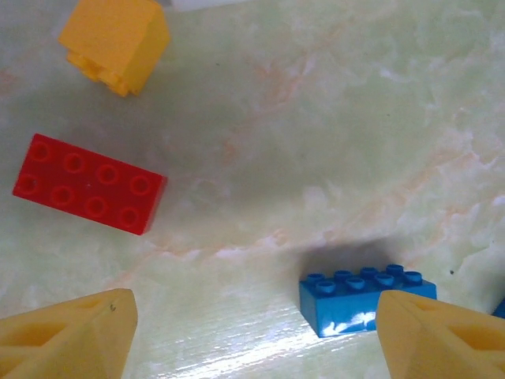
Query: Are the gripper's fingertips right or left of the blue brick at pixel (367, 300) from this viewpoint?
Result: Left.
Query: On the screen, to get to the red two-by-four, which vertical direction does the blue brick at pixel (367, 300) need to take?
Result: Up.
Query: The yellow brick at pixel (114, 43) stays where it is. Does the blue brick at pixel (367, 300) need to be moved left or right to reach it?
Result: Left.
